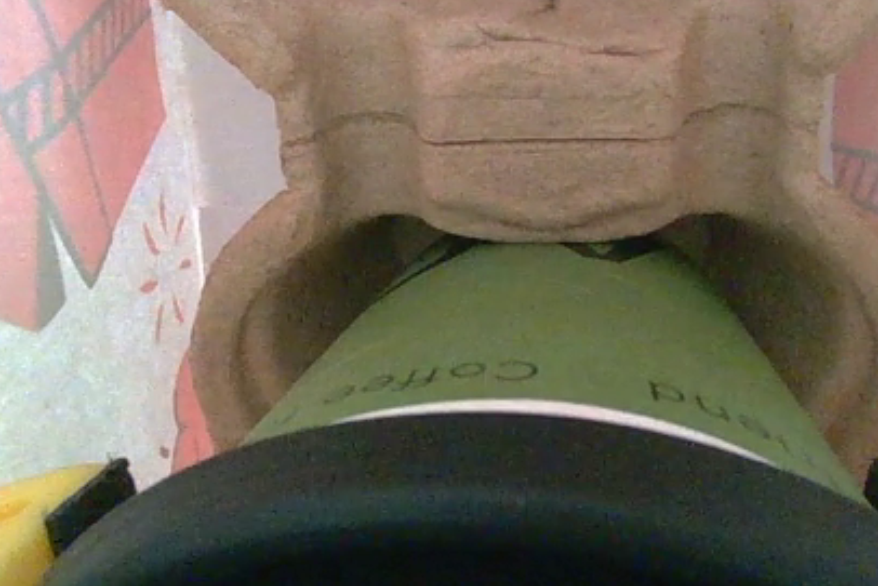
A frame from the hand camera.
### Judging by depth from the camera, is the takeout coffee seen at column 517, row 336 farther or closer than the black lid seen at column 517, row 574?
farther

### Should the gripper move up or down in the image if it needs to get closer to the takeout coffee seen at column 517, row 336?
up

